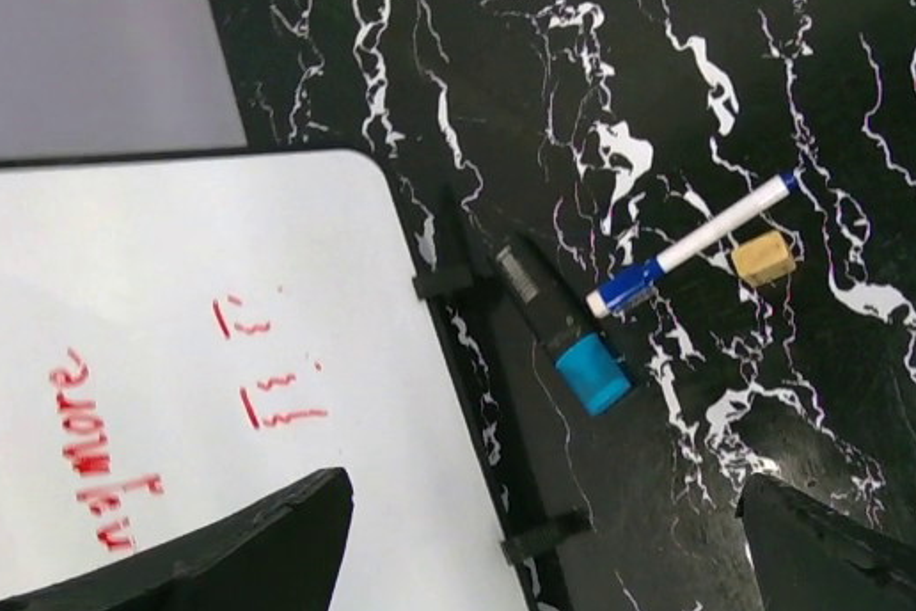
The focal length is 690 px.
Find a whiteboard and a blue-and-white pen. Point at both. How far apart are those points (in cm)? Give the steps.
Whiteboard: at (210, 329), depth ≈ 31.5 cm
Blue-and-white pen: at (625, 290), depth ≈ 34.1 cm
Offset in the image plane ≈ 19.3 cm
Depth offset = 34.1 - 31.5 = 2.6 cm
Distance = √(offset in the image plane² + depth offset²) = √(19.3² + 2.6²) = 19.5 cm
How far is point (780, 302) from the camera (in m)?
0.321
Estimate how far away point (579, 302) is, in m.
0.364
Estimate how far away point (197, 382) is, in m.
0.307
